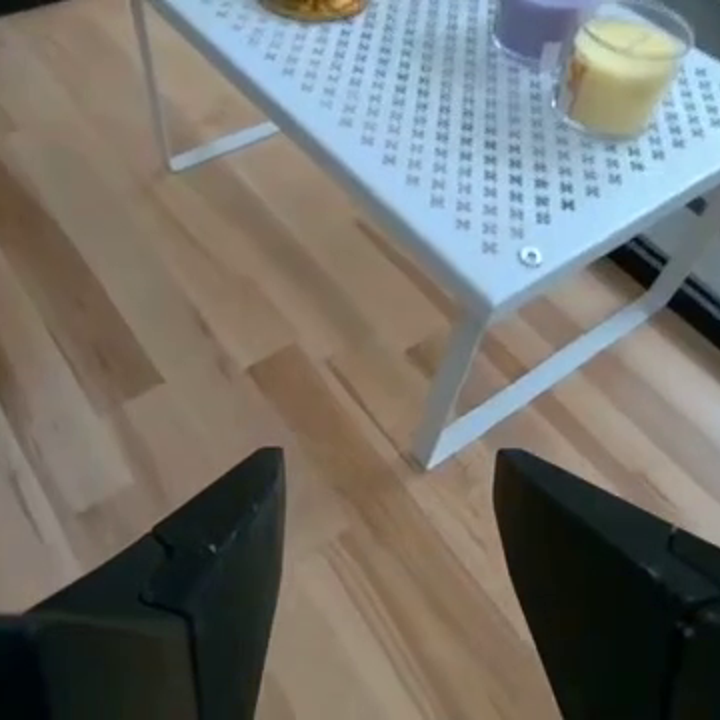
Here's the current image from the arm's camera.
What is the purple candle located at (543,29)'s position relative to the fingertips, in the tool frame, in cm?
9.3 cm to the right; 10.0 cm up; 26.7 cm forward

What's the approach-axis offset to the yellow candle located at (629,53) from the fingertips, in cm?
About 20.9 cm

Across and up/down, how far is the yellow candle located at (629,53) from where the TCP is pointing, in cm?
11.4 cm to the right; 8.4 cm up

